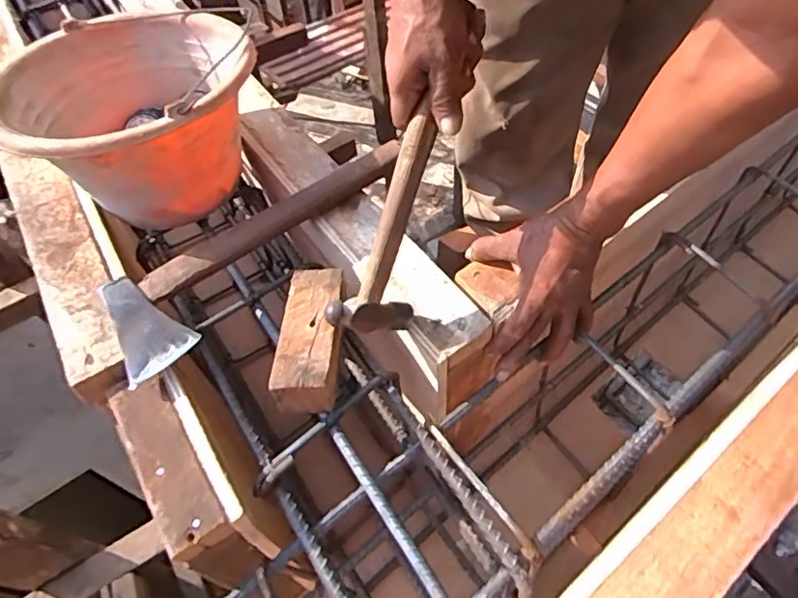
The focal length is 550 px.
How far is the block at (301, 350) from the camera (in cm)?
51.1
